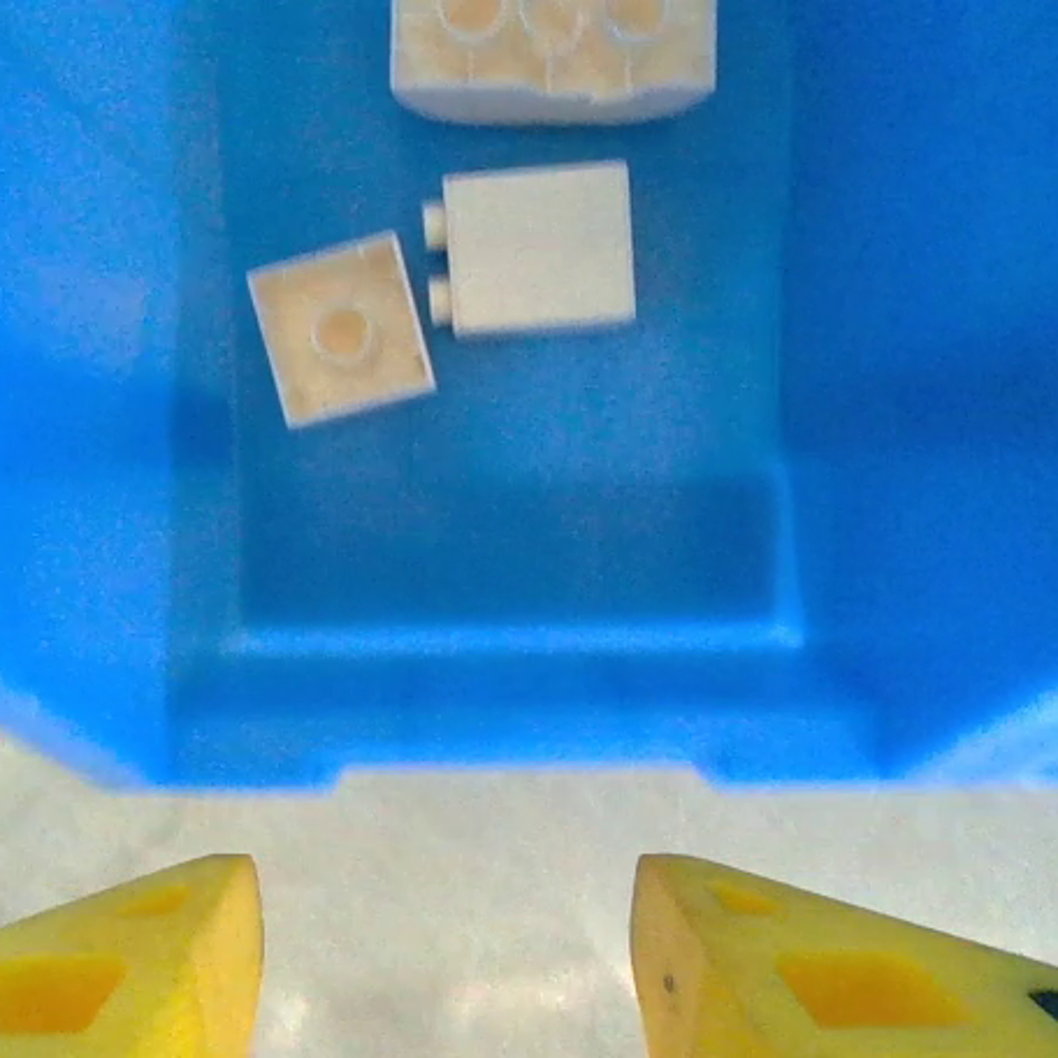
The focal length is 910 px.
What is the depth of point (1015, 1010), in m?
0.060
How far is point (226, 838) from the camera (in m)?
0.225
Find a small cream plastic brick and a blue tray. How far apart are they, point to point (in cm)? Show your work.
Small cream plastic brick: at (339, 319), depth ≈ 18.6 cm
Blue tray: at (845, 520), depth ≈ 18.8 cm
Offset in the image plane ≈ 11.2 cm
Depth offset = 18.8 - 18.6 = 0.2 cm
Straight-line distance = √(offset in the image plane² + depth offset²) = √(11.2² + 0.2²) = 11.2 cm
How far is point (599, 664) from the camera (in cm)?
19.8
